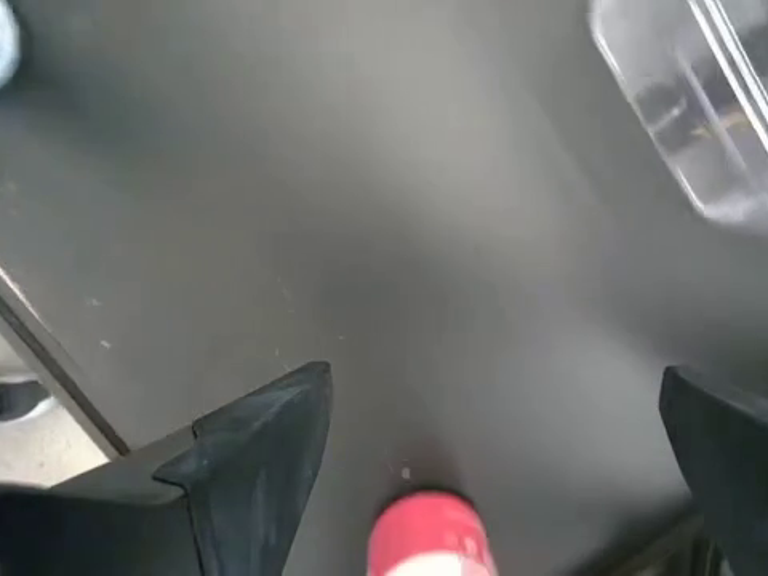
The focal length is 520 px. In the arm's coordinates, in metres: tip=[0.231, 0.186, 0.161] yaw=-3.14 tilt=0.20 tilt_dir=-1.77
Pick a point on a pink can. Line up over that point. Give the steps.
Pink can: at (431, 541)
Going straight down, the gripper lands at: (456, 271)
Offset right in the image ≈ -0.015 m
Offset up in the image ≈ -0.126 m
Image right, in the arm's axes = (cos(yaw), sin(yaw)) = (cos(-3.14), sin(-3.14)) = (-1.000, -0.002)
Image up, in the arm's axes = (-sin(yaw), cos(yaw)) = (0.002, -1.000)
Move = offset right · image right + offset up · image up = -0.015 · (-1.000, -0.002) + (-0.126) · (0.002, -1.000) = (0.015, 0.126) m
New position = tip + move = (0.231, 0.186) + (0.015, 0.126) = (0.246, 0.312) m
Distance to move = √(0.015² + 0.126²) = 0.127 m
Already lined up (within 0.02 m)? 0.127 ≥ 0.02, so no
